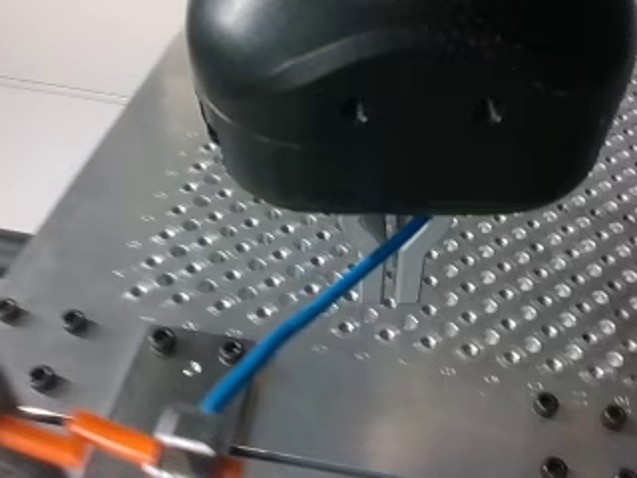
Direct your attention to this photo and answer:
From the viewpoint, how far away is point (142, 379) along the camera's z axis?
0.257 m

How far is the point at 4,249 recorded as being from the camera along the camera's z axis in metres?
0.346

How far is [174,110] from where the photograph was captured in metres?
0.404

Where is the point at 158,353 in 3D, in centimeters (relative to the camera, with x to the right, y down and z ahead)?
(-7.0, 5.0, 26.7)

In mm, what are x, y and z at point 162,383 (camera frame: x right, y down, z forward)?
(-65, 61, 256)

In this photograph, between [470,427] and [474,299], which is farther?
[474,299]

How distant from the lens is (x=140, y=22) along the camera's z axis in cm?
143.7

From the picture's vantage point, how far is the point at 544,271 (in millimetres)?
330

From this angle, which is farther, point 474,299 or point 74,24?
point 74,24

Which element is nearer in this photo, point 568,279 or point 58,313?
point 58,313

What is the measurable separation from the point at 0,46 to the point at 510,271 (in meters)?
1.589

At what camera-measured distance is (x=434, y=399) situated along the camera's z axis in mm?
266

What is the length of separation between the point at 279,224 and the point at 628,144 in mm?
263

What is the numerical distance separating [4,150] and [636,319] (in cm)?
144.7

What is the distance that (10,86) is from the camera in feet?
5.275

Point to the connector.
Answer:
[184, 431]

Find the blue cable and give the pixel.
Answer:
[317,307]

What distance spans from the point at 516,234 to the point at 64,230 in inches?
9.83

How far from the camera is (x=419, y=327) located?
29.4 centimetres
